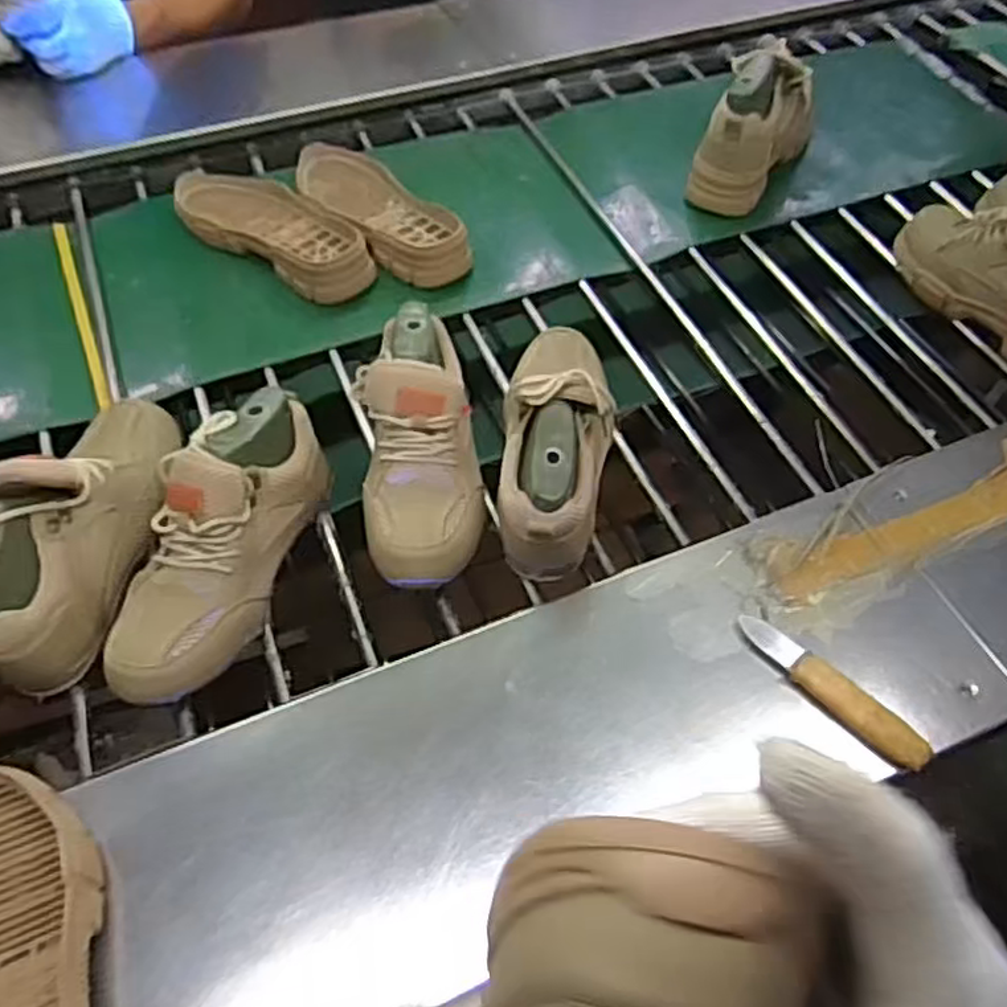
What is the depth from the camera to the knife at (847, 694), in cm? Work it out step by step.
Opposite edges: (737, 620), (926, 766)
True size across the line of sight ~ 17.5 cm
Size in pixels = sqrt((926 - 737)**2 + (766 - 620)**2) = 239 px
Focal length ~ 820 px
Depth = focal length * true size / size in pixels = 820 * 17.5 / 239 = 60.0 cm
